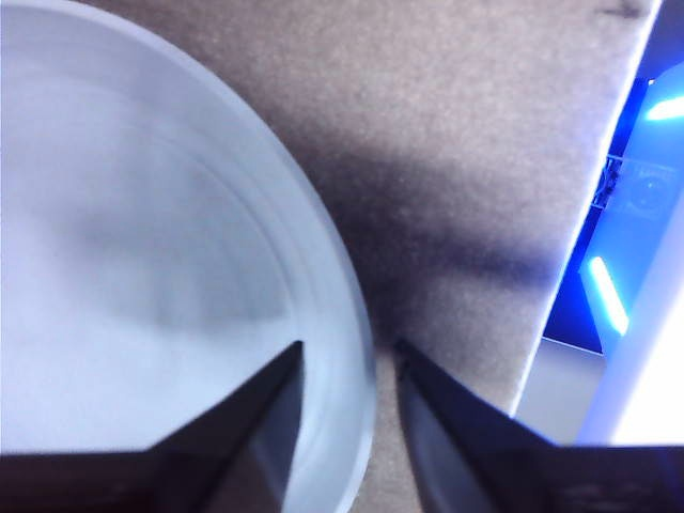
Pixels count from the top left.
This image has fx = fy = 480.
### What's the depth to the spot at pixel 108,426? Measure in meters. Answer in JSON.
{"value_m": 0.169}

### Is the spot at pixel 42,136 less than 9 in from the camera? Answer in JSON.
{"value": true}

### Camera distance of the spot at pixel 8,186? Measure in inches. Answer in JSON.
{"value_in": 6.1}

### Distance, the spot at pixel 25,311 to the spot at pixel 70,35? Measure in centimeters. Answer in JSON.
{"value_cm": 9.2}

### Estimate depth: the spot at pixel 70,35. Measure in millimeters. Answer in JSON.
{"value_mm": 134}

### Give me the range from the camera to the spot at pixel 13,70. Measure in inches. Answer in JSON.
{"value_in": 5.6}

